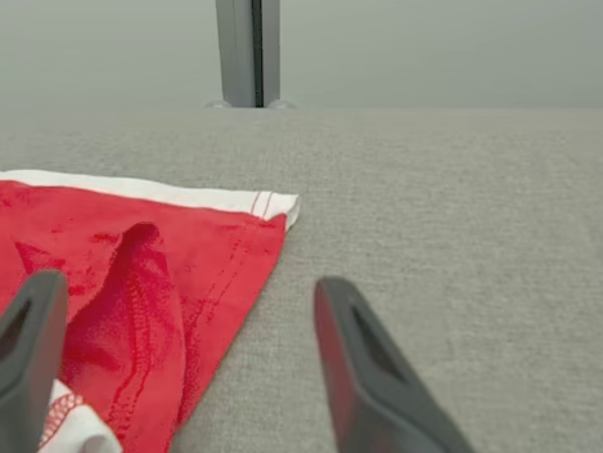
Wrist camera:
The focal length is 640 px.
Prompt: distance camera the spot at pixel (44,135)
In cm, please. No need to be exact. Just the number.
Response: 36

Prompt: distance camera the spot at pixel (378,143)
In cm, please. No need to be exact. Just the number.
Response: 35

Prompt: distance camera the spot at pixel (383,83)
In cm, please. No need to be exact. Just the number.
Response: 67

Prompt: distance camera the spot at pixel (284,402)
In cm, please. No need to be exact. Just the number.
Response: 19

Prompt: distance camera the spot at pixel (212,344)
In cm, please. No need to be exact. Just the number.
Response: 20

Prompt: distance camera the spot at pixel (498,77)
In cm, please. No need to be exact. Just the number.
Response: 66

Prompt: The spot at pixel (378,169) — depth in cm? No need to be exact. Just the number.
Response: 32

